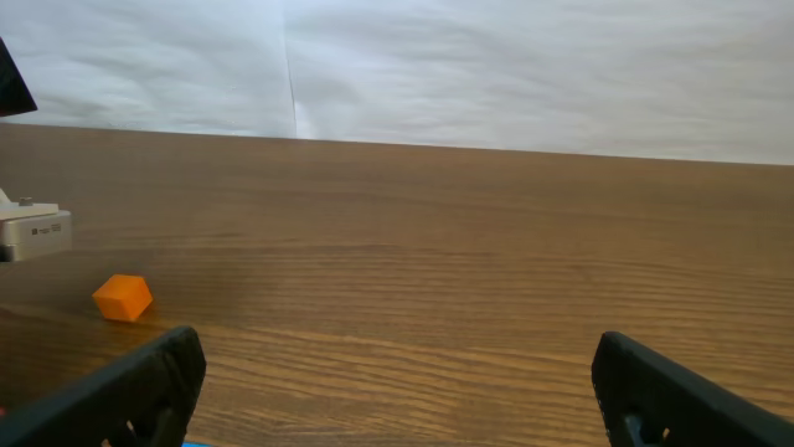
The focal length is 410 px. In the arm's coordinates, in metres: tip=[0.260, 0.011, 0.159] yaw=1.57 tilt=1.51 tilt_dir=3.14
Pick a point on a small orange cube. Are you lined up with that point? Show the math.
Small orange cube: at (122, 297)
Spot straight below the gripper: below the picture
Gap right in the picture ≈ -0.219 m
Gap up in the picture ≈ 0.171 m
Picture right, in the arm's axes = (cos(yaw), sin(yaw)) = (cos(1.57), sin(1.57)) = (0.001, 1.000)
Picture up, in the arm's axes = (-sin(yaw), cos(yaw)) = (-1.000, 0.001)
Move = gap right × picture right + gap up × picture up = -0.219 × (0.001, 1.000) + 0.171 × (-1.000, 0.001) = (-0.171, -0.219) m
New position = tip + move = (0.260, 0.011) + (-0.171, -0.219) = (0.089, -0.208) m
Distance to move = √((-0.171)² + (-0.219)²) = 0.278 m
Lined up (within 0.02 m)? 0.278 ≥ 0.02, so no
